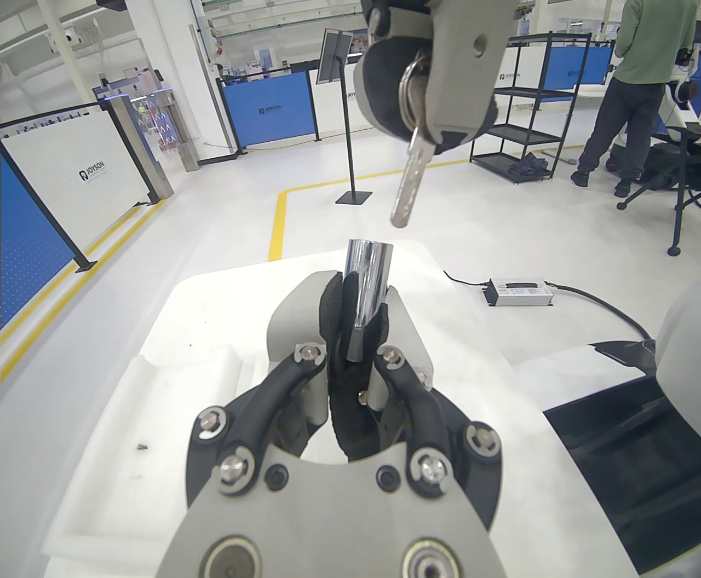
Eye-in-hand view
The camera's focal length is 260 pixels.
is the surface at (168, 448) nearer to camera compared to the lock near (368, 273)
no
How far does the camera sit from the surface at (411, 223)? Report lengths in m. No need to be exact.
approx. 2.0 m
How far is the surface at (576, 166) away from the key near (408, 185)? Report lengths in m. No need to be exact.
approx. 3.5 m
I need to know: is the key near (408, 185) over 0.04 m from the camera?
yes
